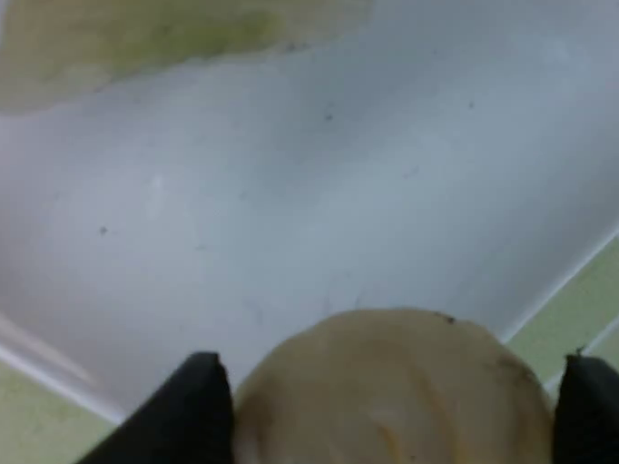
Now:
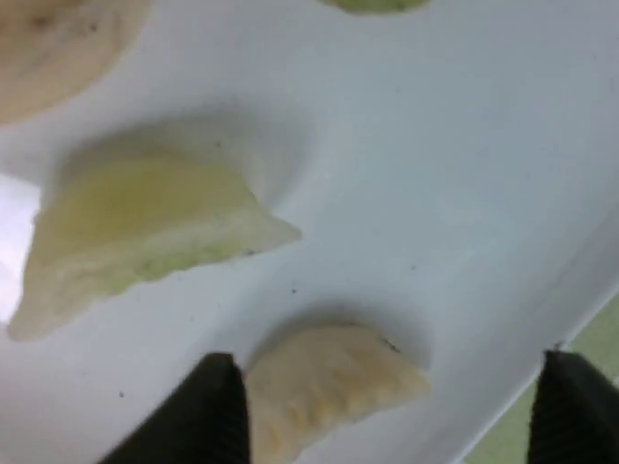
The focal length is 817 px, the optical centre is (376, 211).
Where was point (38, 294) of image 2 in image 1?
[19, 45]
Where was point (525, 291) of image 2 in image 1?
[597, 150]
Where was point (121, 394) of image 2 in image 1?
[105, 228]
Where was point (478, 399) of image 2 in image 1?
[532, 274]
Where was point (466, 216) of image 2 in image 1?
[545, 45]
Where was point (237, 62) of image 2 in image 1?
out of view
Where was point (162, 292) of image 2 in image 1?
[169, 95]
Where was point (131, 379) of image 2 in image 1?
[119, 208]
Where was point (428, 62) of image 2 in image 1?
out of view
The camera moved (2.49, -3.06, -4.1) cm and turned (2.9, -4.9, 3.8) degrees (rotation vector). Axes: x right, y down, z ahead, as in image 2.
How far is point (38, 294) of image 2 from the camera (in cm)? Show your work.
Match in image 1: (19, 45)
Lens distortion: small
With the camera's turn undone = (19, 45) rotated by (-2.9, 4.9, -3.8) degrees = (94, 113)
Disparity in y = 113 − 294 = -181 px
Pixels from centre = 113 − 211 = -98 px
Depth = (focal length × move down − pixels from centre × move ahead) ÷ disparity = (817 × (-3.06) − (-98) × (-4.1)) ÷ (-181) = (-2500.02 − 401.8) ÷ (-181) = -2901.82 ÷ (-181) = 16.0 cm
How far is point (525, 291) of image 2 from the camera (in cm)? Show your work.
Match in image 1: (597, 150)
Lens distortion: small
With the camera's turn undone = (597, 150) rotated by (-2.9, 4.9, -3.8) degrees = (670, 173)
Disparity in x = 670 − 525 = 145 px
Pixels from centre = 670 − 376 = 294 px
Depth = (focal length × move right − pixels from centre × move ahead) ÷ disparity = (817 × 2.49 − 294 × (-4.1)) ÷ 145 = (2034.33 − (-1205.4)) ÷ 145 = 3239.73 ÷ 145 = 22.3 cm
